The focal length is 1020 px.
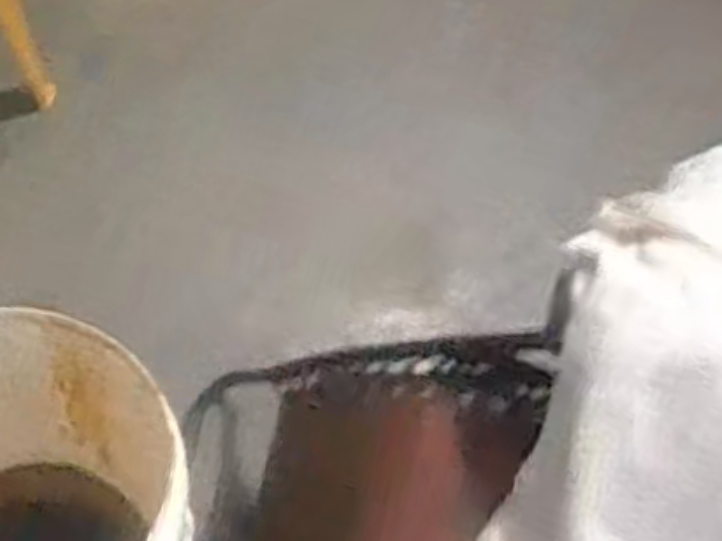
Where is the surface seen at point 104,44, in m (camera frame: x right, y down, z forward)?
(-0.491, -0.440, 1.930)

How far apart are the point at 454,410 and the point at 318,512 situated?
257 mm

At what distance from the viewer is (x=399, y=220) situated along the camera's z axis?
197.7 centimetres

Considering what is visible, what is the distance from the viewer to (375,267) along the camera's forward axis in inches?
77.91

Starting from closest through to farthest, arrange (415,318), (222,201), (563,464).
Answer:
(563,464) < (415,318) < (222,201)

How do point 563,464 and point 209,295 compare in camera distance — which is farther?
point 209,295

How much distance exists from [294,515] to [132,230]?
2.502 feet

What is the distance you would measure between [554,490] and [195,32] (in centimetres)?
117.5

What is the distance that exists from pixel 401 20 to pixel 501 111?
0.265m

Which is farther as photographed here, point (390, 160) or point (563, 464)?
point (390, 160)

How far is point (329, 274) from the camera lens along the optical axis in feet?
6.532

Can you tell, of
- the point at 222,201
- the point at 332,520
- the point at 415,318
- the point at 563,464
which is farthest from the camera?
the point at 222,201

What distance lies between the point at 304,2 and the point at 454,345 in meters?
0.962

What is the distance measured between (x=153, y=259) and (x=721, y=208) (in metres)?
1.069

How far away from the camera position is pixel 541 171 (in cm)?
191.3

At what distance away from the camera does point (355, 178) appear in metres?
1.998

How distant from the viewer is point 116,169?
6.470 ft

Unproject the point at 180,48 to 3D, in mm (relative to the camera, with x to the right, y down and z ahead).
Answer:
(-351, -435, 1980)

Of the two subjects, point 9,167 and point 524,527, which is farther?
point 9,167

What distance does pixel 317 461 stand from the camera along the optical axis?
144.6 cm

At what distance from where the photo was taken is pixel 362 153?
199.7 centimetres

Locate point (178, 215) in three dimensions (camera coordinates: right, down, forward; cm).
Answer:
(-35.9, -11.0, 200.0)

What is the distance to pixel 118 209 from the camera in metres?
1.972
